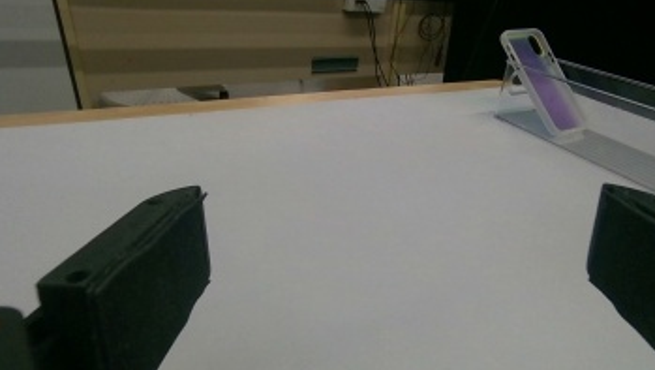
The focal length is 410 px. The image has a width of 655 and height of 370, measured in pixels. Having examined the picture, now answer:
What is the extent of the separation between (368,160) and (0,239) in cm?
26.9

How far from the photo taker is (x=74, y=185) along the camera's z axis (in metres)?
0.31

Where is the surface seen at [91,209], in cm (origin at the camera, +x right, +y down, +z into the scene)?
(-15.9, 1.6, 28.4)

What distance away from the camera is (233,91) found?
60.46 inches

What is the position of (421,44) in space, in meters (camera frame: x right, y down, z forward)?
(0.417, -0.624, 1.769)

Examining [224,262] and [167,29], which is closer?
[224,262]

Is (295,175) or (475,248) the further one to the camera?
(295,175)

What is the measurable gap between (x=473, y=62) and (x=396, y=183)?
1193mm

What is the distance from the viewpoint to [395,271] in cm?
24.7

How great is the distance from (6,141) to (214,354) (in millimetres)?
297

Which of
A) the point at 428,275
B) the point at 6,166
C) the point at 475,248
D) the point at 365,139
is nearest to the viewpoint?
the point at 428,275

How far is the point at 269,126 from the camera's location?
1.423ft

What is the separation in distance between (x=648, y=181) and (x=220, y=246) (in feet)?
1.32

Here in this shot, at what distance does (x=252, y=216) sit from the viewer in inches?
11.40

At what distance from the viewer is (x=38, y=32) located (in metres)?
1.17

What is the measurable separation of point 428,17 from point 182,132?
5.194 ft

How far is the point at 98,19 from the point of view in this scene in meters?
1.24

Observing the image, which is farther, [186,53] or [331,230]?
[186,53]

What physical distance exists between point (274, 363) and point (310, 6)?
149.3 centimetres

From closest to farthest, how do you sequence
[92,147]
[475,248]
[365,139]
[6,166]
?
[475,248] < [6,166] < [92,147] < [365,139]

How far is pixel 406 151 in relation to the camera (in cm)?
40.5

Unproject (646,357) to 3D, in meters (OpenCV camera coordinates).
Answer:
(0.164, 0.089, 0.200)

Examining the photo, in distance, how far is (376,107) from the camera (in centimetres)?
51.1
